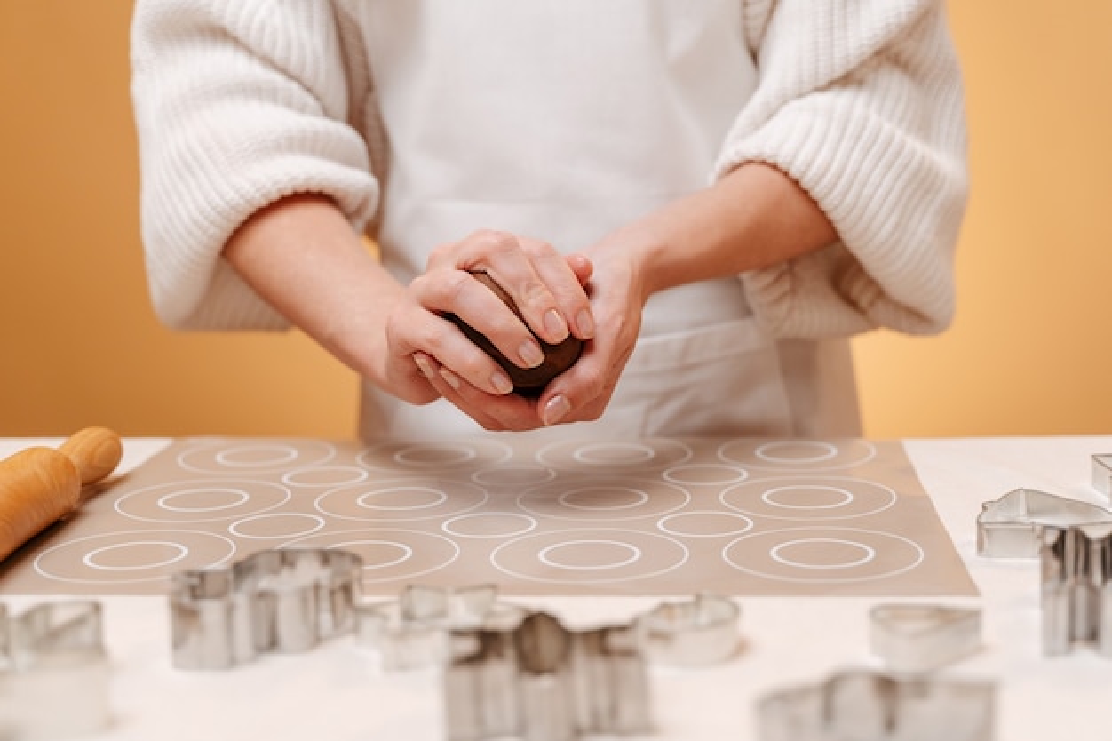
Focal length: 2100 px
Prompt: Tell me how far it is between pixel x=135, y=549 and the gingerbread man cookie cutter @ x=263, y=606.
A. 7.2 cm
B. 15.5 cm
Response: B

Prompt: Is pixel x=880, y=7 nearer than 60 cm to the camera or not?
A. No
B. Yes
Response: A

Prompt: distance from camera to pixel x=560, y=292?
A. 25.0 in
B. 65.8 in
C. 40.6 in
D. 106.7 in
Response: C

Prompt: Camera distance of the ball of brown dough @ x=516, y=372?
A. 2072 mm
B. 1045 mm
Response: B

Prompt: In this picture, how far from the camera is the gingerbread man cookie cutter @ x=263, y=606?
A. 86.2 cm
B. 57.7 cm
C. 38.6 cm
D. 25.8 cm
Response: A

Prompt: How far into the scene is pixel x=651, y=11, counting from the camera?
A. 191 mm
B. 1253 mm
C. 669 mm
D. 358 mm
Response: B

